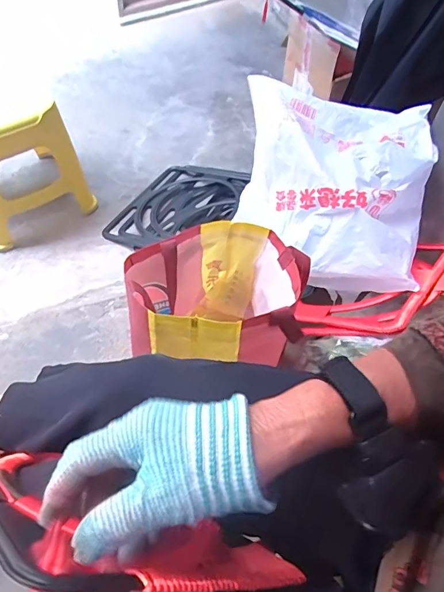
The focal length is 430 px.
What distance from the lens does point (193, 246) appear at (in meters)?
0.690

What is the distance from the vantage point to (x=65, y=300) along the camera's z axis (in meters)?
0.936

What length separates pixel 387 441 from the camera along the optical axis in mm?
270

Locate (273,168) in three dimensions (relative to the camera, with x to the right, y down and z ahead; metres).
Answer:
(0.095, -0.234, 0.795)

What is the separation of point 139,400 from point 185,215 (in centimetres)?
75.9

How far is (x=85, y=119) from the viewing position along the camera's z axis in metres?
1.273

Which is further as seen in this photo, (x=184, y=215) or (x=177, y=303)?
(x=184, y=215)

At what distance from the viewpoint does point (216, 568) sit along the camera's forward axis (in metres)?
0.289

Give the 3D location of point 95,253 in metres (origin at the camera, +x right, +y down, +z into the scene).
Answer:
(-0.298, -0.101, 1.017)

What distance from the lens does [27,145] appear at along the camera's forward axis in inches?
35.63

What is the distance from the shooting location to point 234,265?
77.9 cm

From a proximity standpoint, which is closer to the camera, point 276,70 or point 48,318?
point 48,318

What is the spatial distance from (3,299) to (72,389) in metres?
0.604

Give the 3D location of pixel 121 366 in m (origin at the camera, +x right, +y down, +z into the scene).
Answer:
(-0.093, 0.066, 0.403)

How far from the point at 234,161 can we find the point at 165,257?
25.83 inches

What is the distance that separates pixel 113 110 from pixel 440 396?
1.287 meters

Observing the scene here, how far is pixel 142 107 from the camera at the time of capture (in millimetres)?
1348

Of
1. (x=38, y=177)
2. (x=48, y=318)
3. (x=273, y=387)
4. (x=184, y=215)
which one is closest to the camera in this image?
(x=273, y=387)

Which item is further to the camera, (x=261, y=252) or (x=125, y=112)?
(x=125, y=112)

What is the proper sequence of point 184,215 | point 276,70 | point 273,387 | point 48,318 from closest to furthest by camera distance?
1. point 273,387
2. point 48,318
3. point 184,215
4. point 276,70

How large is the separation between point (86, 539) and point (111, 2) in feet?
6.186

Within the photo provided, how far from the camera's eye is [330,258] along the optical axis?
0.740 metres

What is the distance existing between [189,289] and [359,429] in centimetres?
49.7
